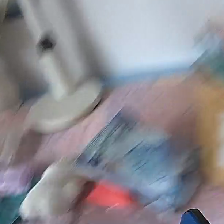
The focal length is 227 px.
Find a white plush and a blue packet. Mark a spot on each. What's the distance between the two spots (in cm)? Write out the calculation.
White plush: at (51, 190), depth ≈ 25.7 cm
Blue packet: at (140, 164), depth ≈ 22.8 cm
Difference across the image ≈ 10.1 cm
Depth difference = 25.7 − 22.8 = 2.9 cm
Distance = √(difference across the image² + depth difference²) = √(10.1² + 2.9²) = 10.5 cm
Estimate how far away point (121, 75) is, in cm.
48.0
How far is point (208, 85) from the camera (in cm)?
16.4
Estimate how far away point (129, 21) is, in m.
0.402
